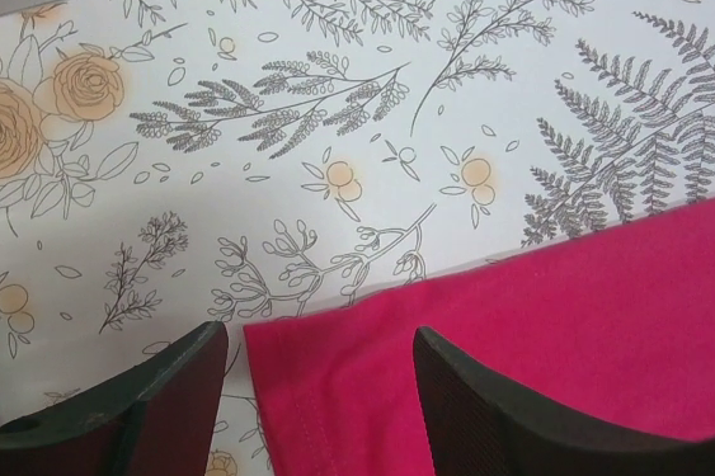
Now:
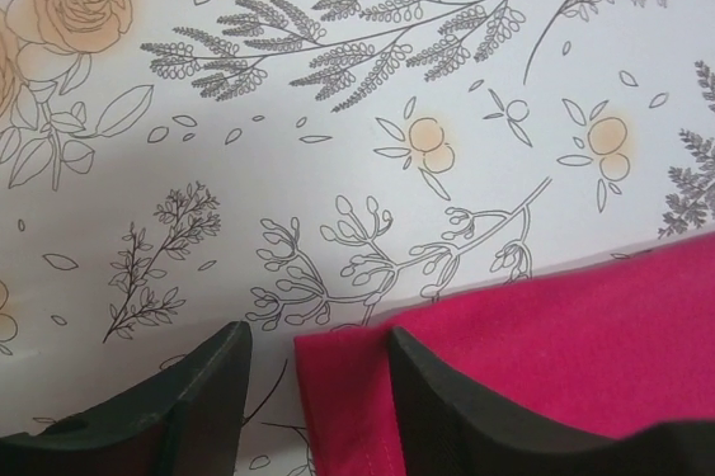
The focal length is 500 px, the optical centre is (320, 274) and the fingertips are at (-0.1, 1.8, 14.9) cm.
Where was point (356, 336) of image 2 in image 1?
[291, 325]
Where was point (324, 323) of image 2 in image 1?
[267, 315]
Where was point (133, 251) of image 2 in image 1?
[123, 263]
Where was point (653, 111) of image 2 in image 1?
[509, 153]
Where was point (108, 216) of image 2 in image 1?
[104, 237]
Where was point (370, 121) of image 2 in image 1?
[297, 165]
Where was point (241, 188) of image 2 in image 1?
[203, 215]
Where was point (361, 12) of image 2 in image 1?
[288, 88]
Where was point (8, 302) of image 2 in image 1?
[28, 303]
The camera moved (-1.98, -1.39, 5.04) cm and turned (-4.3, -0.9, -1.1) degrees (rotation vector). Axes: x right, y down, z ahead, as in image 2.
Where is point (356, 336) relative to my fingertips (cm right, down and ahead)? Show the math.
Match in image 1: (291, 325)
Lens distortion: small
With the camera's turn undone = (291, 325) rotated by (4.3, 0.9, 1.1) degrees = (298, 287)
Shift in x = 298 − 356 = -58 px
Pixels from centre = 298 − 320 = -22 px
Depth = (focal length × move right − pixels from centre × move ahead) ÷ shift = (500 × (-1.98) − (-22) × 5.04) ÷ (-58) = (-990 − (-110.88)) ÷ (-58) = -879.12 ÷ (-58) = 15.2 cm
Right of the camera = (x − centre x) × depth ÷ focal length = (356 − 320) × 15.2 ÷ 500 = 1.1 cm
Down from the camera = (y − centre y) × depth ÷ focal length = (336 − 274) × 15.2 ÷ 500 = 1.9 cm
Offset = (right, down, depth) − fingertips = (1.1, 1.9, 15.2) − (-0.1, 1.8, 14.9) = (1.2, 0.1, 0.3) cm
Between the fingers? yes
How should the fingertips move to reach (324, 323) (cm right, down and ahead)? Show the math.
Match in image 1: (267, 315)
Lens distortion: small
With the camera's turn undone = (267, 315) rotated by (4.3, 0.9, 1.1) degrees = (275, 276)
Shift in x = 275 − 324 = -49 px
Pixels from centre = 275 − 320 = -45 px
Depth = (focal length × move right − pixels from centre × move ahead) ÷ shift = (500 × (-1.98) − (-45) × 5.04) ÷ (-49) = (-990 − (-226.8)) ÷ (-49) = -763.2 ÷ (-49) = 15.6 cm
Right of the camera = (x − centre x) × depth ÷ focal length = (324 − 320) × 15.6 ÷ 500 = 0.1 cm
Down from the camera = (y − centre y) × depth ÷ focal length = (323 − 274) × 15.6 ÷ 500 = 1.5 cm
Offset = (right, down, depth) − fingertips = (0.1, 1.5, 15.6) − (-0.1, 1.8, 14.9) = (0.2, -0.3, 0.7) cm
Between the fingers? maybe
